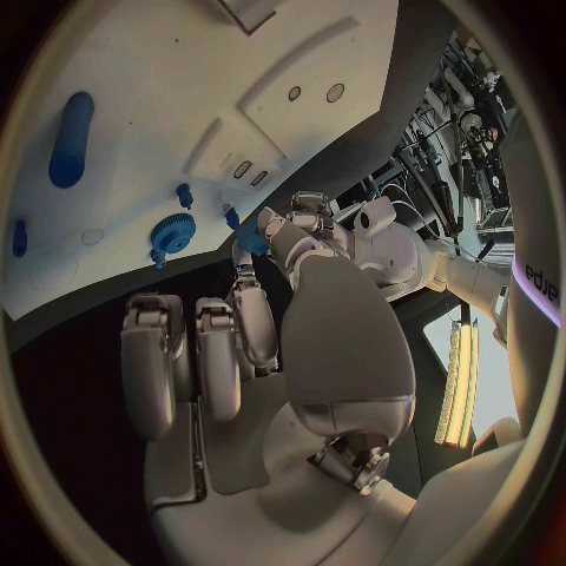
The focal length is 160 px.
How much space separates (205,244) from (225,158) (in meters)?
0.189

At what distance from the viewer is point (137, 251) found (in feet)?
0.514

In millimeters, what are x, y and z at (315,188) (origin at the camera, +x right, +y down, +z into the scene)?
(91, -188, 362)

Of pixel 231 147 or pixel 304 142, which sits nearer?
pixel 231 147

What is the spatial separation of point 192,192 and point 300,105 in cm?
13.2

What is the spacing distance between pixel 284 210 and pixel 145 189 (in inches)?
12.70

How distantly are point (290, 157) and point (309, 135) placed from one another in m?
0.035

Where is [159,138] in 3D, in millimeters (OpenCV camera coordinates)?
(-85, -82, 76)

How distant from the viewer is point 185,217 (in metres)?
0.168

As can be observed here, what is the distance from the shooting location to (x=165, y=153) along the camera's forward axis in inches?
3.55

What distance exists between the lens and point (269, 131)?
12.6cm

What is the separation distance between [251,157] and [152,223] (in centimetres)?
12.6

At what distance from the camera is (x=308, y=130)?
0.496 feet

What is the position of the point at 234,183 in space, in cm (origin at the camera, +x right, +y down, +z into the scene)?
(-5.3, -9.5, 17.1)

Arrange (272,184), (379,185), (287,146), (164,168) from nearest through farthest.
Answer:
(164,168) < (287,146) < (272,184) < (379,185)

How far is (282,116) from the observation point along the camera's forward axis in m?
0.116

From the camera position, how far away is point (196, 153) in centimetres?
10.9

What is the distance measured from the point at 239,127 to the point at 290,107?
4.8 centimetres

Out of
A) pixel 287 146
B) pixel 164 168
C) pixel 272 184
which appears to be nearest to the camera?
pixel 164 168

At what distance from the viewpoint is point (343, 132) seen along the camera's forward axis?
0.613 feet

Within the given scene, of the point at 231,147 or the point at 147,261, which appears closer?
the point at 231,147

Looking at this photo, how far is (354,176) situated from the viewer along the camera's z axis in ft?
1.424
